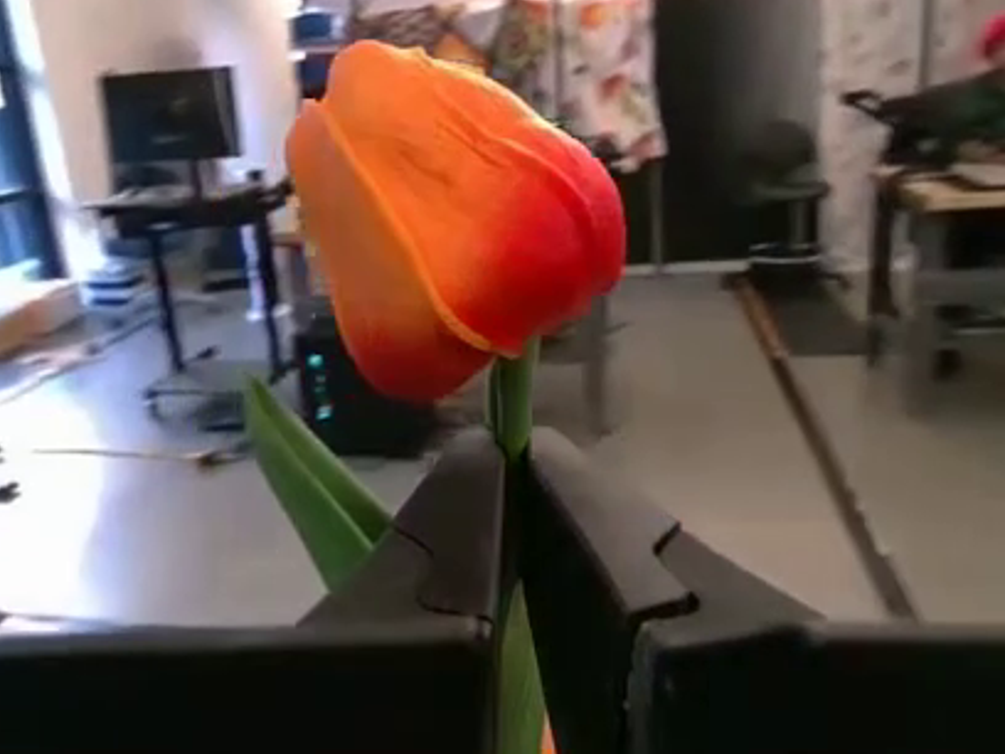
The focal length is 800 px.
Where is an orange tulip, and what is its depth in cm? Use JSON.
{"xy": [464, 218], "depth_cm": 8.9}
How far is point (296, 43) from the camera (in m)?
6.012
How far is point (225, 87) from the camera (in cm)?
314.0
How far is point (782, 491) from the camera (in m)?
2.584
